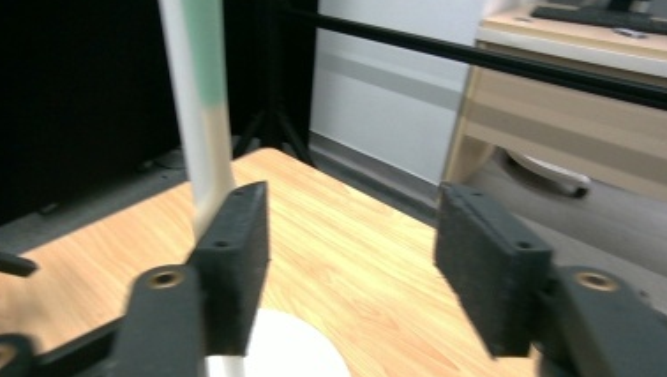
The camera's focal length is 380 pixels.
Quick one: the point at (x=493, y=317) or the utensil located at (x=207, y=46), which is farther out from the camera? Probably the utensil located at (x=207, y=46).
Distance, the point at (x=43, y=164) to the utensil located at (x=207, y=46)? Approximately 1.53 m.
Estimate the distance from the camera to the point at (x=143, y=177). 1.66 m or so.
Tell me the distance from the viewpoint to the point at (x=440, y=37). Looks like 1.41 m.
